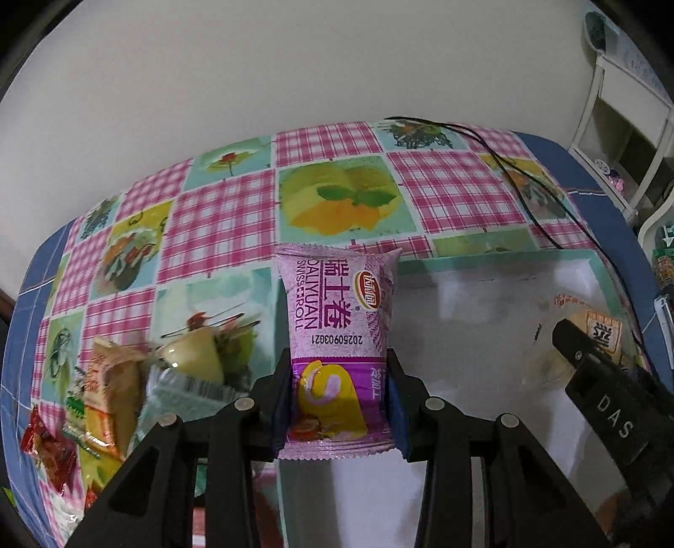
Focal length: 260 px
distance camera to point <404, 291> ... 17.5 centimetres
the white tray located at <497, 261> depth from viewpoint ... 16.1 centimetres
farther from viewpoint point <205, 345> vs point <184, 408> ... Point <205, 345>
estimated depth of point <441, 121> ... 30.7 centimetres
point <308, 359> depth (from camera) ... 9.1 centimetres
distance camera to point <478, 235> ... 19.8 centimetres
point <337, 159> distance from lens ... 25.2 centimetres
